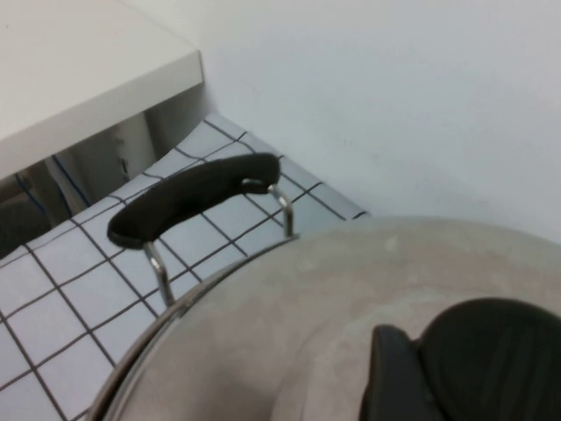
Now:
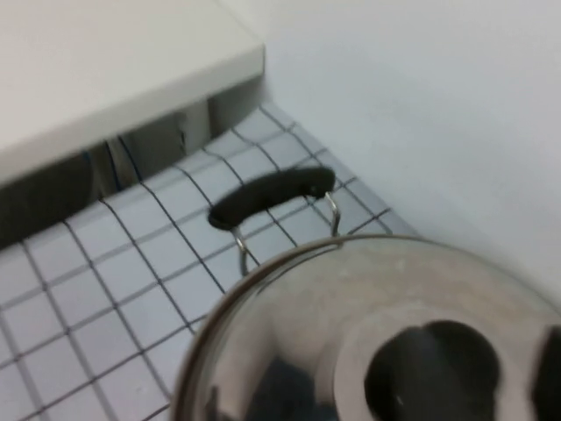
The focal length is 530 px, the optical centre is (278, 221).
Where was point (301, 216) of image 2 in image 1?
[260, 231]
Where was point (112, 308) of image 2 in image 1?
[30, 370]
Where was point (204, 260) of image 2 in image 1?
[146, 297]
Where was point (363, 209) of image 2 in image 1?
[333, 214]
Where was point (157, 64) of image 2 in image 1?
[74, 78]
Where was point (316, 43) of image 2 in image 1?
[254, 32]
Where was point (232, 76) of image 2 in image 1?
[166, 86]
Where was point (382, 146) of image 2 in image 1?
[344, 141]
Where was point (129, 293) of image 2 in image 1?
[51, 349]
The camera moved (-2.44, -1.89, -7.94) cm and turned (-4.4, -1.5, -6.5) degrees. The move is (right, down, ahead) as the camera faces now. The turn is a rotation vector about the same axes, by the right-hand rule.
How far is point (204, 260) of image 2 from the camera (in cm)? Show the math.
Same point in image 1: (146, 297)
Lens distortion: small
Corrected for the turn = (146, 297) rotated by (4.4, 1.5, 6.5) degrees = (156, 241)
Parallax in x = 156 - 204 = -48 px
Pixels from centre = 156 - 278 = -122 px
Depth = (focal length · move right - pixels from centre · move ahead) / parallax = (530 · (-2.44) - (-122) · (-7.94)) / (-48) = (-1293.2 - 968.68) / (-48) = -2261.88 / (-48) = 47.1 cm
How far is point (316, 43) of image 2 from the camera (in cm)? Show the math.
Same point in image 1: (254, 32)
Lens distortion: small
Corrected for the turn = (254, 32) rotated by (4.4, 1.5, 6.5) degrees = (292, -16)
Parallax in y = -16 - 43 = -59 px
Pixels from centre = -16 - 221 = -237 px
Depth = (focal length · move down - pixels from centre · move ahead) / parallax = (530 · (-1.89) - (-237) · (-7.94)) / (-59) = (-1001.7 - 1881.78) / (-59) = -2883.48 / (-59) = 48.9 cm
